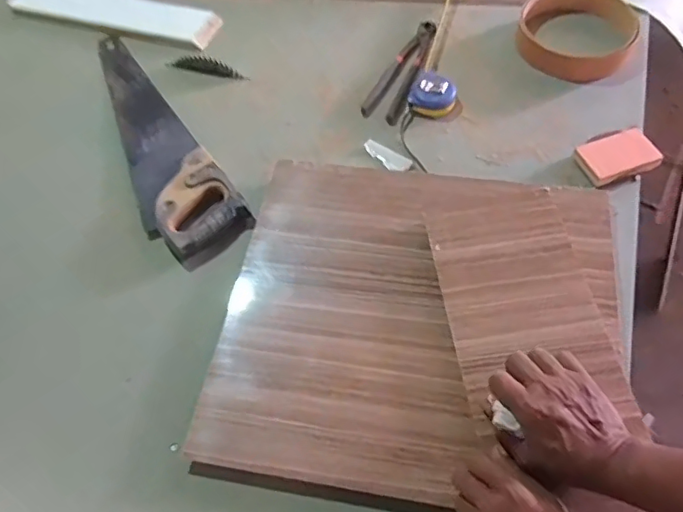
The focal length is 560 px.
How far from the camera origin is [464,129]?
2.727 ft

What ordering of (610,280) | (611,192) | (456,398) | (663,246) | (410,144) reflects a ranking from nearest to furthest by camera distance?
(456,398) < (610,280) < (611,192) < (410,144) < (663,246)

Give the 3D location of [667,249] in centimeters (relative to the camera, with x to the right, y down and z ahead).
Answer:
(87.3, -1.7, 147.9)

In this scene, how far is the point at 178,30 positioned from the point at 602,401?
35.47 inches

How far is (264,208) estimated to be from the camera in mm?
754

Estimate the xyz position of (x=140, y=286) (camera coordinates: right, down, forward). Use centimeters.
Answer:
(-25.3, 3.8, 70.9)

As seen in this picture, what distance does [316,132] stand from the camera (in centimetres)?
83.7

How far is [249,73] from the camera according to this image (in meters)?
0.93

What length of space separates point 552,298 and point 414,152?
11.80 inches

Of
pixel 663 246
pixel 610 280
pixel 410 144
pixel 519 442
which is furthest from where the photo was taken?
pixel 663 246

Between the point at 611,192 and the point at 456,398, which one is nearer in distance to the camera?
the point at 456,398

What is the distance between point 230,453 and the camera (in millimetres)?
584

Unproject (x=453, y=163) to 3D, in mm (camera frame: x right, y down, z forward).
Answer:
(159, -131, 789)

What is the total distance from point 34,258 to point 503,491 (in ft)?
1.85

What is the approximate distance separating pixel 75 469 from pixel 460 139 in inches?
25.18

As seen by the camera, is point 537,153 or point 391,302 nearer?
point 391,302

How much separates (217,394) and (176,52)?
638 millimetres

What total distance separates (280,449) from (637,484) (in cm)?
33.2

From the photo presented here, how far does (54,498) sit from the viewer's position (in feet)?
1.88

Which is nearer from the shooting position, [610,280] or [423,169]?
[610,280]

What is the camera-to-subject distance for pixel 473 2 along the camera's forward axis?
989 mm

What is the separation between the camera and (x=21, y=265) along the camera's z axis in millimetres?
647

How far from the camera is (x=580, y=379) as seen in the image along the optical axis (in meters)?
0.51
